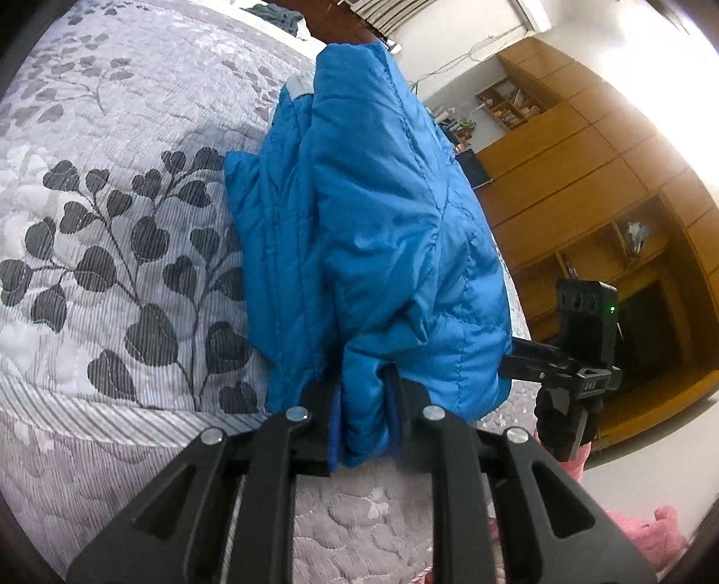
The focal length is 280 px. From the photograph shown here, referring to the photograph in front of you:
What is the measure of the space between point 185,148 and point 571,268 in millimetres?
2076

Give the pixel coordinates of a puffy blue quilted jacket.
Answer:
(381,215)

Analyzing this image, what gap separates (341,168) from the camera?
99 millimetres

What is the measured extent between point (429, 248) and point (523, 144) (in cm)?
238.0

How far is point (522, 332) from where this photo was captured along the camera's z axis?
681 millimetres

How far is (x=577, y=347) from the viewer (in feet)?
0.73

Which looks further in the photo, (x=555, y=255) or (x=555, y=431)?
(x=555, y=255)

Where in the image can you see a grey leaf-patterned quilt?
(113,251)

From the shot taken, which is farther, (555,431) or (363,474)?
(555,431)

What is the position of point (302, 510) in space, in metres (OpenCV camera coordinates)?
(-0.029, 0.104, 0.102)

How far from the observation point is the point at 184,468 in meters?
0.05

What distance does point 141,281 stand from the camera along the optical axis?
3.60 inches

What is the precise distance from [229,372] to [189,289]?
4.2 cm

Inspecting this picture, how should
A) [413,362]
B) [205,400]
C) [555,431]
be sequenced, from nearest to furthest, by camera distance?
[205,400] < [413,362] < [555,431]

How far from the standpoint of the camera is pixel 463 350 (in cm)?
13.7

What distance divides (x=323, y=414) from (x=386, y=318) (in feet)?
0.13

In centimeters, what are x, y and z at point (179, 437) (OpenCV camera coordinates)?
(-7.2, 5.6, 8.1)

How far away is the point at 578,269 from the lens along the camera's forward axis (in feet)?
4.96

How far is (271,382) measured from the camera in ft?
0.40
